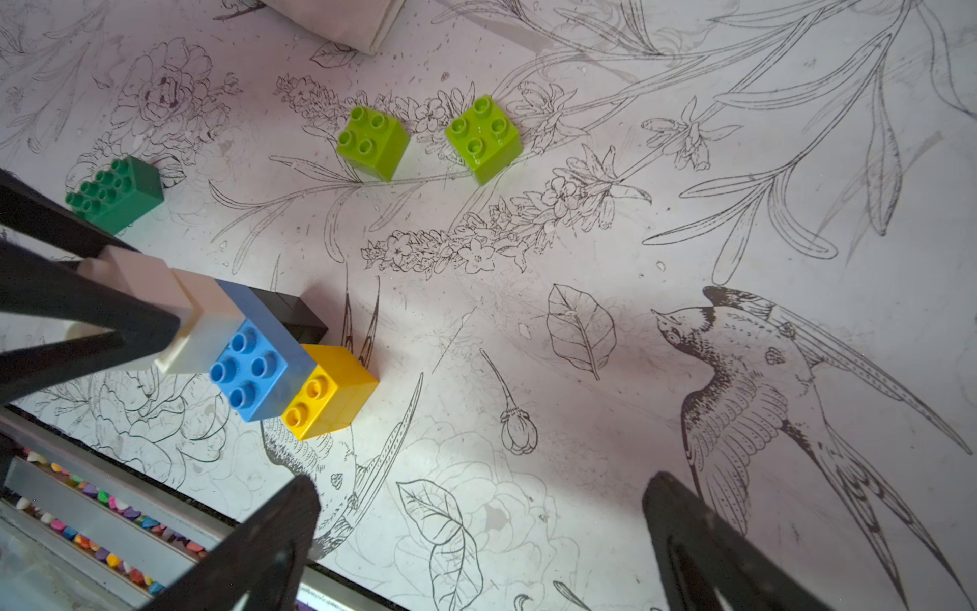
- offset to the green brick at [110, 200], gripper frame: 27.7 centimeters to the left; 3.5 centimeters up; 19.3 centimeters forward.
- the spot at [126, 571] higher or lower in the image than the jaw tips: Lower.
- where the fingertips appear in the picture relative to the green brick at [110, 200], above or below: Below.
